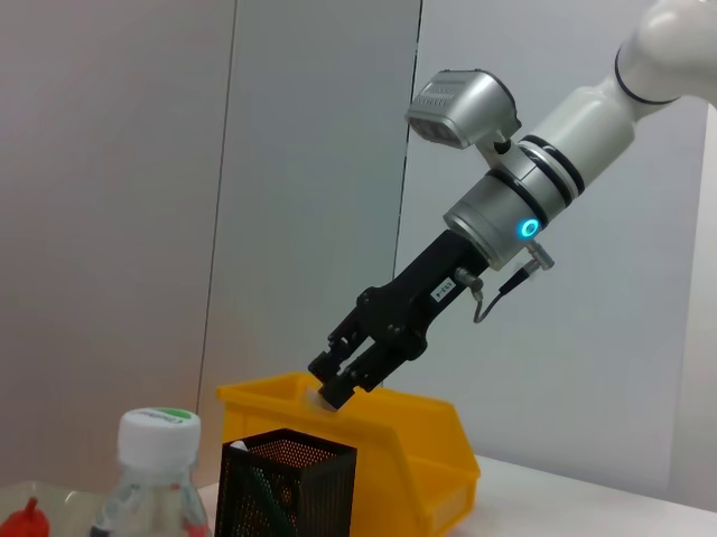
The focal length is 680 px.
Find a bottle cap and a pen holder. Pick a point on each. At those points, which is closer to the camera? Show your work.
Bottle cap: at (158, 439), depth: about 27.1 cm
Pen holder: at (287, 480), depth: about 46.0 cm
Comparison: 27.1 < 46.0
Answer: bottle cap
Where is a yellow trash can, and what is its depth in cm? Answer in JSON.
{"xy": [407, 463], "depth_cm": 54.8}
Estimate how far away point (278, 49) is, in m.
0.749
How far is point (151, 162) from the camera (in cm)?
60.8
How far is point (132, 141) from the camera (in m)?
0.588
